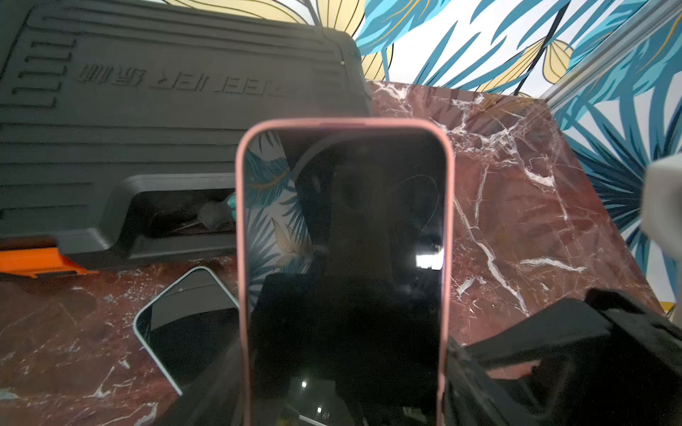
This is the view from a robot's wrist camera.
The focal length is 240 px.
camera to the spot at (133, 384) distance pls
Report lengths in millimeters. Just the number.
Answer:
203
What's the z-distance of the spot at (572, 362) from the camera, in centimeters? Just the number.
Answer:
10.7
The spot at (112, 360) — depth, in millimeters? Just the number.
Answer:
205
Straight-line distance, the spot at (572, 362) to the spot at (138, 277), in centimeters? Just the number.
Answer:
32.6
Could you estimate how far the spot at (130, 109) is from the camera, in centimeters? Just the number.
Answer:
21.3
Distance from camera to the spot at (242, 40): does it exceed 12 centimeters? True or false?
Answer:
true
